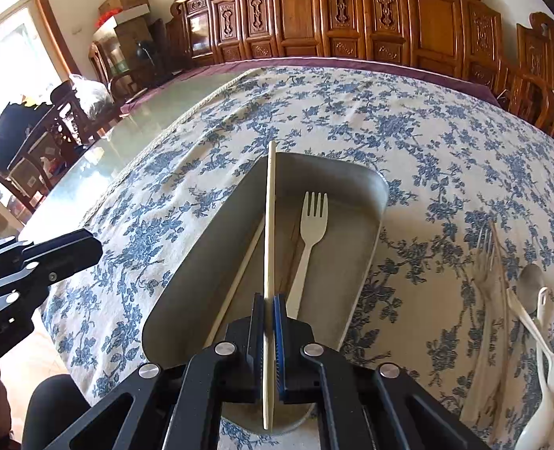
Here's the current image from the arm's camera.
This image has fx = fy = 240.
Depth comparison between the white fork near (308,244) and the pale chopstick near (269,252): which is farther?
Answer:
The white fork
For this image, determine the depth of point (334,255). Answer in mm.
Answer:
Roughly 208 millimeters
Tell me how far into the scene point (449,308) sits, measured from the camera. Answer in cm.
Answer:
Roughly 15.7 centimeters
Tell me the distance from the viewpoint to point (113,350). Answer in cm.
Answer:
Roughly 18.0 centimeters
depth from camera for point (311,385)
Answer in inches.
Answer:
Roughly 2.5 inches
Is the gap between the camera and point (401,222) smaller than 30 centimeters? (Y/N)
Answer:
Y
